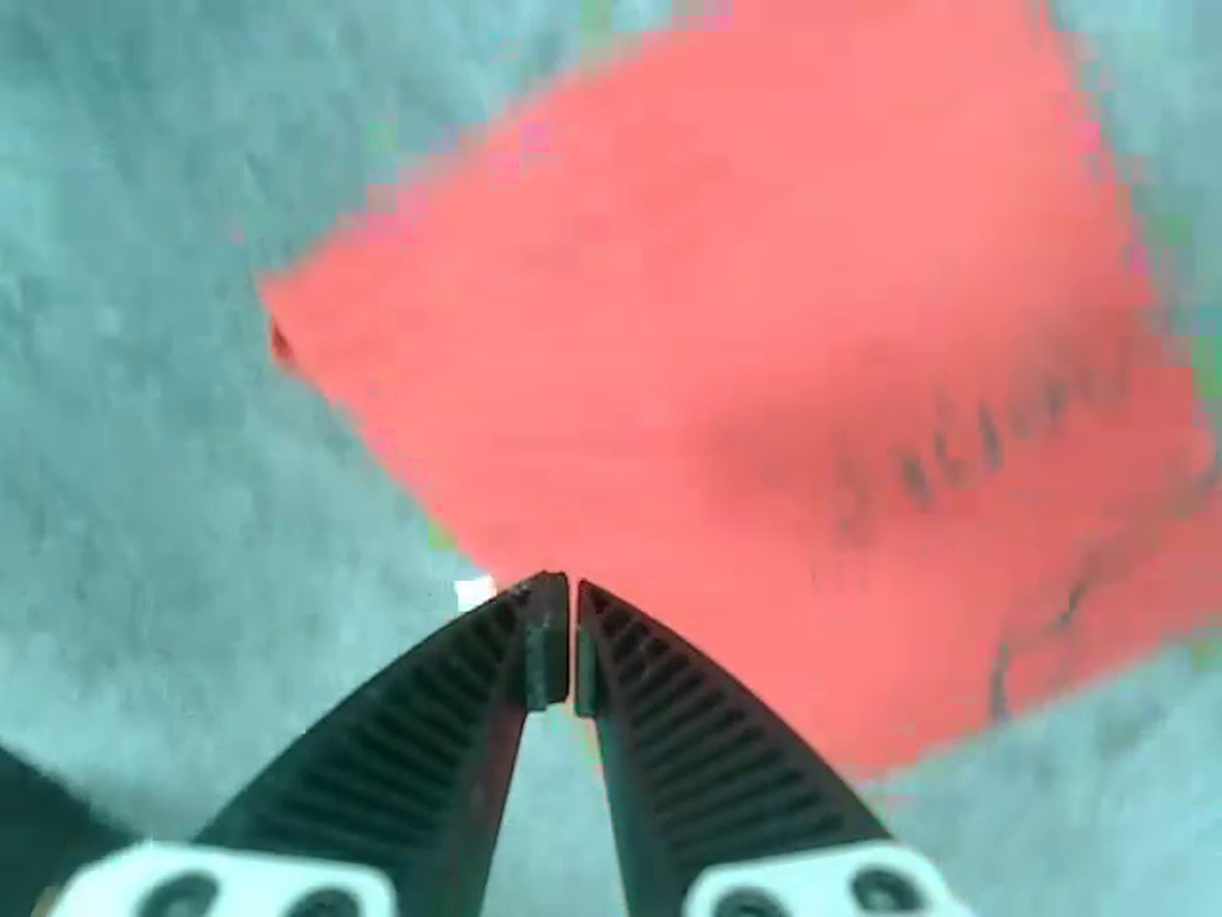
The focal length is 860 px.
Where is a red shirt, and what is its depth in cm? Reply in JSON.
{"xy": [764, 365], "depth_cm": 19.3}
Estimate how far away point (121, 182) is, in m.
0.176
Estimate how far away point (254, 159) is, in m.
0.173
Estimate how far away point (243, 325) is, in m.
0.191
